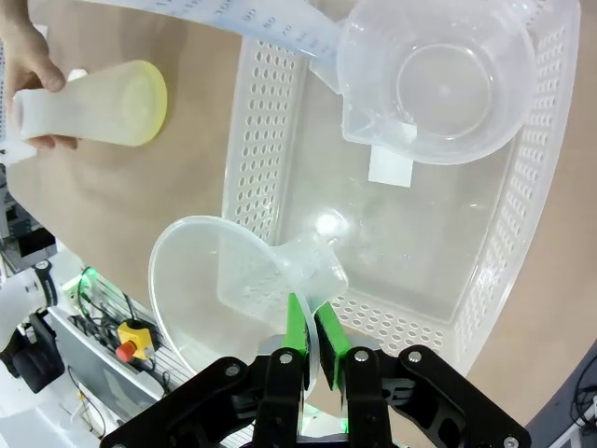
**Question:** What is the direct line distance between the spot at pixel (486, 259) and the spot at pixel (348, 52)?
A. 4.6 inches
B. 7.7 inches
C. 12.9 inches
**Answer:** B

**Question:** distance camera the spot at pixel (72, 274)
A. 3.1 inches
B. 13.8 inches
C. 29.2 inches
D. 6.5 inches
**Answer:** C

**Question:** Find the distance between the spot at pixel (486, 259) and the camera.
A. 18.8 inches
B. 9.8 inches
C. 5.1 inches
**Answer:** B

**Question:** How far from the camera would you say the spot at pixel (546, 191) is?
A. 6.3 inches
B. 11.5 inches
**Answer:** A

**Question:** Distance of the spot at pixel (64, 97) from camera < 14 inches?
A. Yes
B. No
**Answer:** A

**Question:** Estimate the distance from the camera to the spot at pixel (243, 81).
A. 4.5 inches
B. 30.9 inches
C. 16.3 inches
D. 8.6 inches
**Answer:** D

**Question:** What's the distance between the spot at pixel (64, 97) and the spot at pixel (243, 81)?
A. 10.3 inches
B. 7.1 inches
C. 4.9 inches
**Answer:** B

